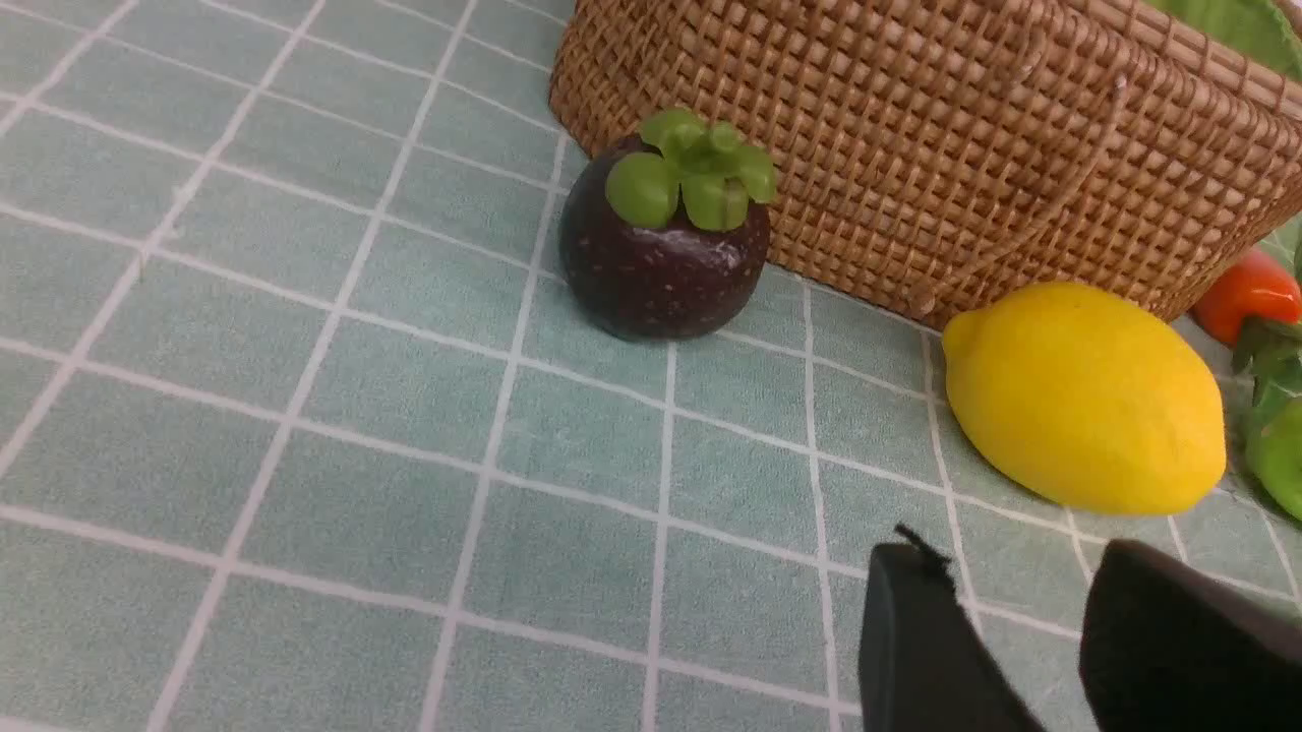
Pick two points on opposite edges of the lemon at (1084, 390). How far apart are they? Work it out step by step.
Actual size ~ 7.1 cm
Edges: (1084, 286), (1084, 510)
Size in pixels = 510 - 286 = 224 px
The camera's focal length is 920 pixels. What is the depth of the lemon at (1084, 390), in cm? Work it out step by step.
Depth = focal length * actual size / size in pixels = 920 * 7.1 / 224 = 29.2 cm
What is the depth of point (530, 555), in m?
0.221
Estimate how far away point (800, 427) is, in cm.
29.3
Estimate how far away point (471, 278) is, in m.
0.277
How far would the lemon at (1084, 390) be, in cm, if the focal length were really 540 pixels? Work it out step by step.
Depth = focal length * actual size / size in pixels = 540 * 7.1 / 224 = 17.1 cm
